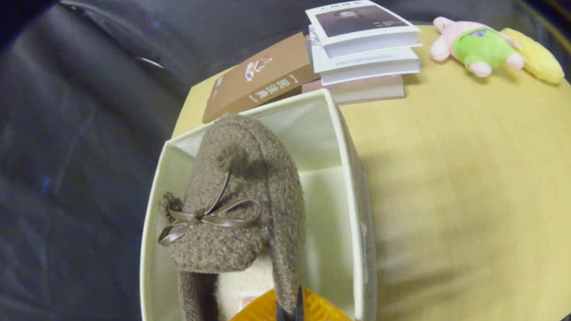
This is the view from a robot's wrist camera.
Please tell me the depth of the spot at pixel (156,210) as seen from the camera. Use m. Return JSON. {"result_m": 0.22}
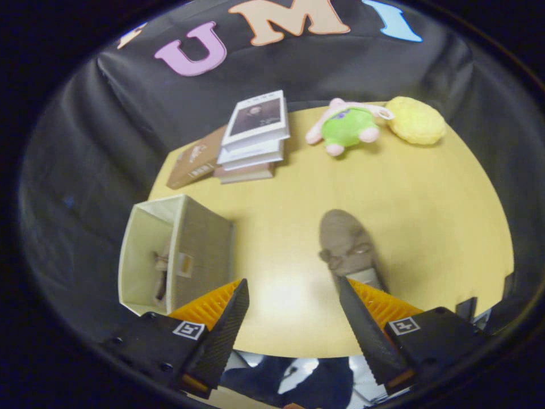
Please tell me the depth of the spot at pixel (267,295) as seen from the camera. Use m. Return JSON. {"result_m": 0.32}
